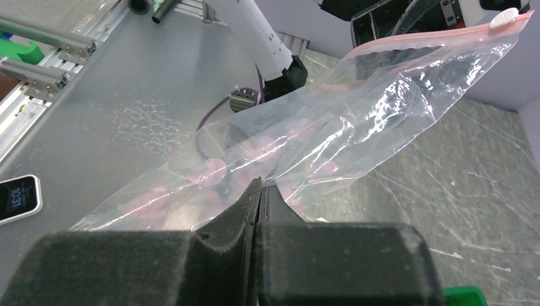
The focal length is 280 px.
Which would the camera see as farther away: pixel x=493, y=182 or pixel x=136, y=113? Return JSON.
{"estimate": "pixel x=493, y=182"}
Depth estimate for pixel x=448, y=116, please. Answer in mm. A rough figure will do. Return JSON.
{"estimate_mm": 790}
How long would a straight line from pixel x=448, y=116 to pixel x=459, y=21 be (mm)? A rough figure will do. Return JSON.
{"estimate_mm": 582}
Measured from the camera, is pixel x=451, y=71 farther than pixel x=21, y=71? Return JSON.
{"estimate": false}
I'd like the distance from the camera to pixel x=459, y=21. Answer in mm. A rough figure will do. Return JSON.
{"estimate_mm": 294}
Find the distance between pixel x=152, y=101 and the camera. Answer in mm. A rough figure will do. Return JSON.
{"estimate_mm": 629}
